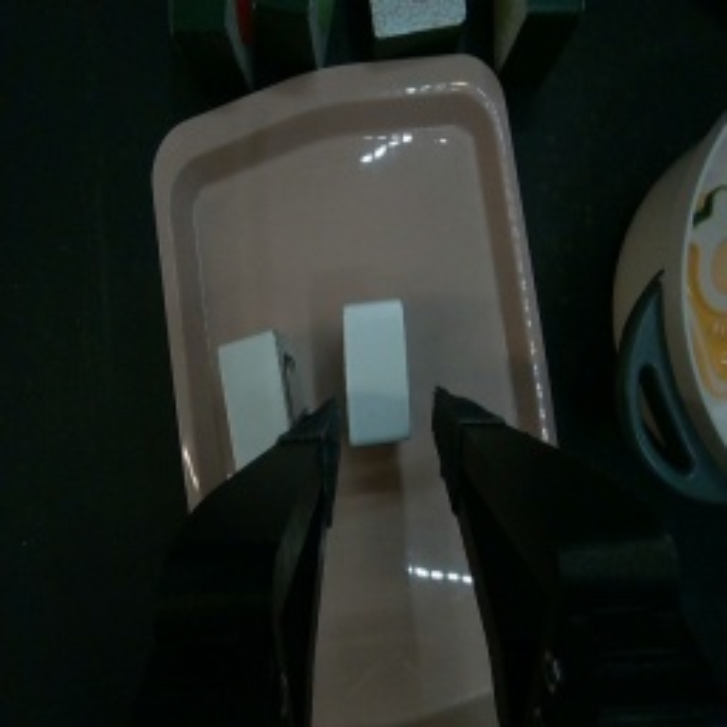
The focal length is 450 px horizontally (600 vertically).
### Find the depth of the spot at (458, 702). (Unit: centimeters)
Around 18.2 cm.

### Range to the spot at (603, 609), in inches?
Looks like 2.8 in.

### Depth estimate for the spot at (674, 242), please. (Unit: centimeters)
About 13.8 cm.

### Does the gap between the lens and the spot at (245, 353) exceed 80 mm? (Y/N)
Y

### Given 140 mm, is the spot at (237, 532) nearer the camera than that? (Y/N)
Y

